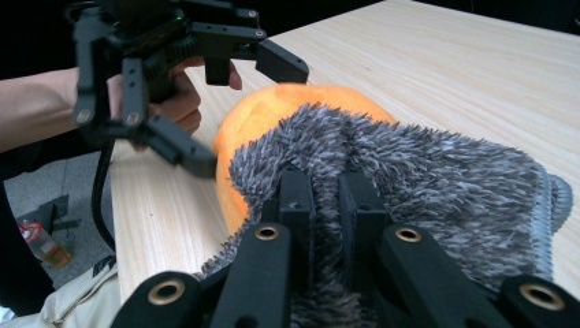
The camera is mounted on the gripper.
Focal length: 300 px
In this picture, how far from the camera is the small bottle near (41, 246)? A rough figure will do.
I'd say 97 cm.
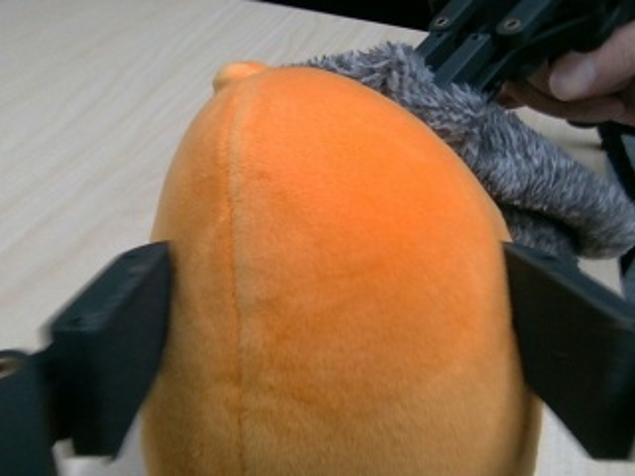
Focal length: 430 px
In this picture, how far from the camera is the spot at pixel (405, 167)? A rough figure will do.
I'd say 9 cm.
